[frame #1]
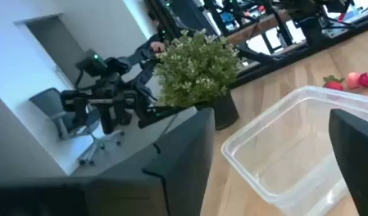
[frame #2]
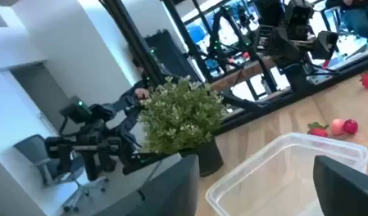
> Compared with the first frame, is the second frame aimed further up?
yes
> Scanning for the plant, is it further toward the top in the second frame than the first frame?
no
